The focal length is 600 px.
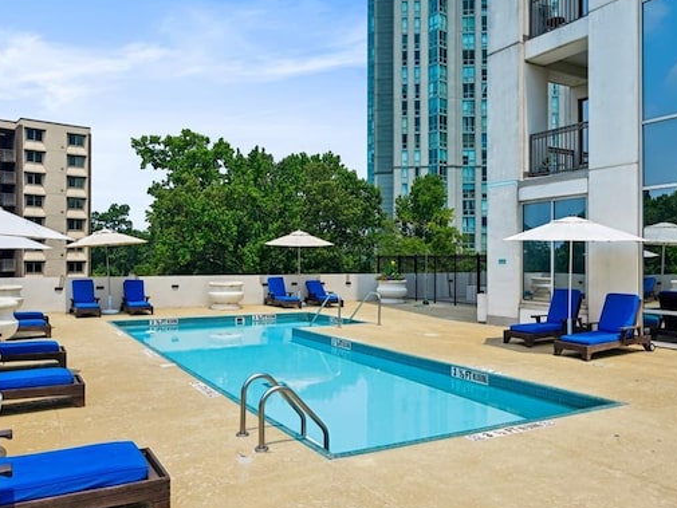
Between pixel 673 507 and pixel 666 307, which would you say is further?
pixel 666 307

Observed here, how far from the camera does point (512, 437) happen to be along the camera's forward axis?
536cm

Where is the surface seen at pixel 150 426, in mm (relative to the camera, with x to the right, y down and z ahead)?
(-1747, 1610, 5594)

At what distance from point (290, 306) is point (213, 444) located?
1394 cm

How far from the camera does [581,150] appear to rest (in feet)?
44.9

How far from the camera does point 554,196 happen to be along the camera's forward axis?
12.8 meters

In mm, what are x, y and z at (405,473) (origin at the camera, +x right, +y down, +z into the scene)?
(489, 1607, 4415)

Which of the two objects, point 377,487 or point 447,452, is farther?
point 447,452

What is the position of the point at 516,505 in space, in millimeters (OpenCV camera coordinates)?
(1131, 1600, 3844)

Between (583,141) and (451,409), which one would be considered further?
(583,141)

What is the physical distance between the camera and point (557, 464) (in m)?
4.66

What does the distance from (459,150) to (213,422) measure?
76998mm

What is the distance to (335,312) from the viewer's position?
1801 centimetres

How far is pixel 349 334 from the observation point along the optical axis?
12642 mm

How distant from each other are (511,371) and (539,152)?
22.6ft

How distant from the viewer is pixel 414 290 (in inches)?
917

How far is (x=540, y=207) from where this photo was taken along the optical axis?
13.3 m

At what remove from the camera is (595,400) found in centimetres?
688

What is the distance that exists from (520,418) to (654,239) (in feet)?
18.3

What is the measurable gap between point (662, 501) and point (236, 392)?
18.7ft

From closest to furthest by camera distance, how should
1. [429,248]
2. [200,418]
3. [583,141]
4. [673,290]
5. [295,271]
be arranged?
[200,418]
[673,290]
[583,141]
[295,271]
[429,248]

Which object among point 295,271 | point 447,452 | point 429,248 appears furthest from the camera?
point 429,248

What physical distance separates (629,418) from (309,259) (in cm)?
2476
